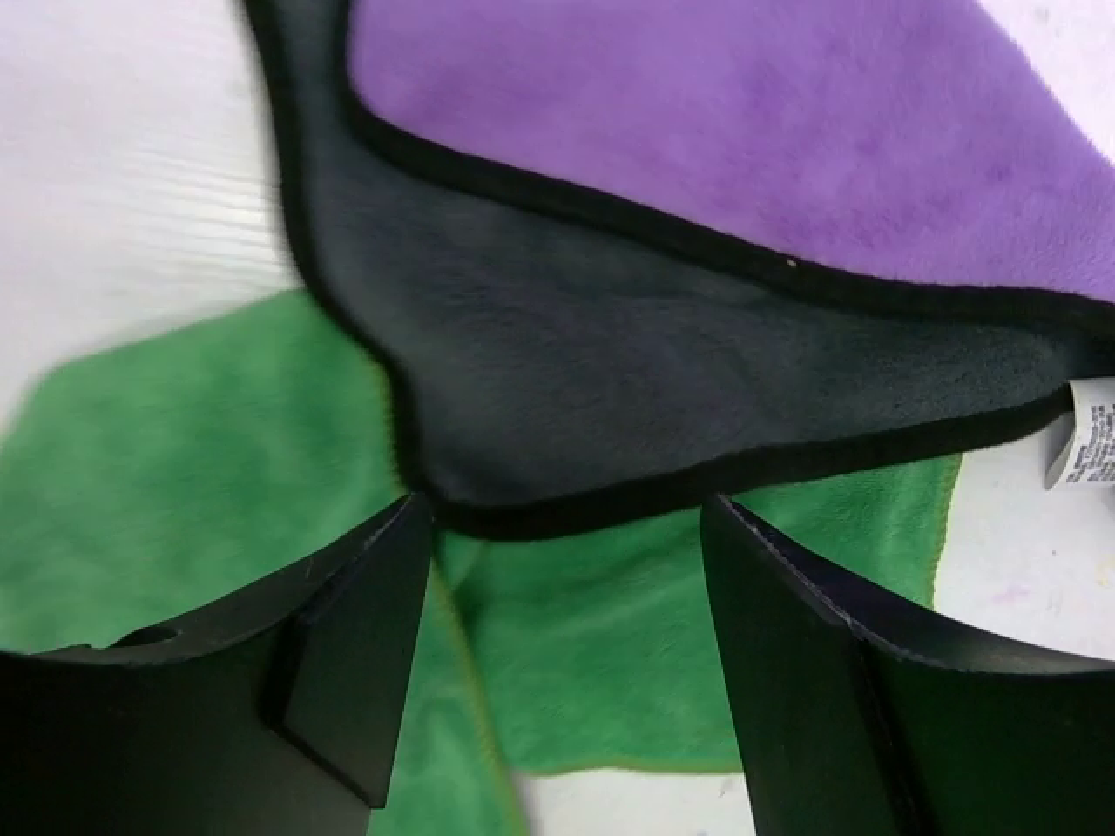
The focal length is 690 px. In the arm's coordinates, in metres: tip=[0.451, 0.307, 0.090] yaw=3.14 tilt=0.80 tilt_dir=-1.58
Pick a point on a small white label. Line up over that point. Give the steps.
Small white label: at (1086, 462)
Going straight down, the gripper lands at: (566, 479)
Gap right in the picture ≈ 0.169 m
Gap up in the picture ≈ 0.001 m
Picture right, in the arm's axes = (cos(yaw), sin(yaw)) = (cos(3.14), sin(3.14)) = (-1.000, 0.002)
Picture up, in the arm's axes = (-sin(yaw), cos(yaw)) = (-0.002, -1.000)
Move = gap right × picture right + gap up × picture up = 0.169 × (-1.000, 0.002) + 0.001 × (-0.002, -1.000) = (-0.169, -0.001) m
Target = tip + move = (0.451, 0.307) + (-0.169, -0.001) = (0.282, 0.306) m
Distance to move = √((-0.169)² + (-0.001)²) = 0.169 m
Already lined up (within 0.02 m)? 0.169 ≥ 0.02, so no
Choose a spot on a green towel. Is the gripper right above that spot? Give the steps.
Green towel: at (176, 465)
Going straight down, the gripper lands at: (566, 479)
Gap right in the picture ≈ -0.117 m
Gap up in the picture ≈ 0.002 m
Picture right, in the arm's axes = (cos(yaw), sin(yaw)) = (cos(3.14), sin(3.14)) = (-1.000, 0.002)
Picture up, in the arm's axes = (-sin(yaw), cos(yaw)) = (-0.002, -1.000)
Move = gap right × picture right + gap up × picture up = -0.117 × (-1.000, 0.002) + 0.002 × (-0.002, -1.000) = (0.117, -0.002) m
Target = tip + move = (0.451, 0.307) + (0.117, -0.002) = (0.568, 0.305) m
Distance to move = √(0.117² + (-0.002)²) = 0.117 m
Lined up (within 0.02 m)? 0.117 ≥ 0.02, so no
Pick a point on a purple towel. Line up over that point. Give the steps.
Purple towel: at (873, 138)
Going straight down, the gripper lands at: (566, 479)
Gap right in the picture ≈ 0.083 m
Gap up in the picture ≈ 0.092 m
Picture right, in the arm's axes = (cos(yaw), sin(yaw)) = (cos(3.14), sin(3.14)) = (-1.000, 0.002)
Picture up, in the arm's axes = (-sin(yaw), cos(yaw)) = (-0.002, -1.000)
Move = gap right × picture right + gap up × picture up = 0.083 × (-1.000, 0.002) + 0.092 × (-0.002, -1.000) = (-0.083, -0.092) m
Target = tip + move = (0.451, 0.307) + (-0.083, -0.092) = (0.368, 0.215) m
Distance to move = √((-0.083)² + (-0.092)²) = 0.124 m
Already lined up (within 0.02 m)? 0.124 ≥ 0.02, so no
